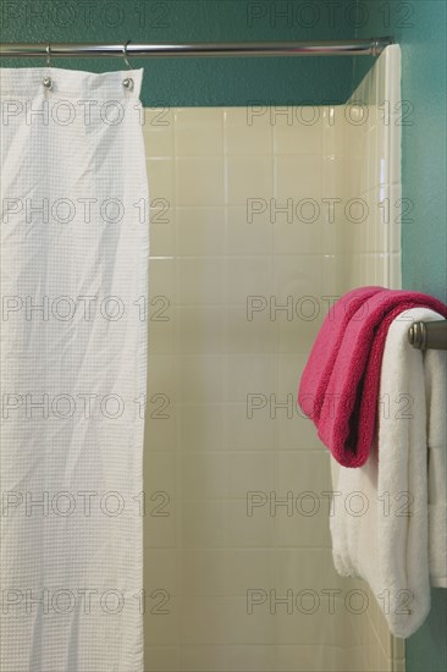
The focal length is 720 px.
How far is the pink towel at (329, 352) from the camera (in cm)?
112.7
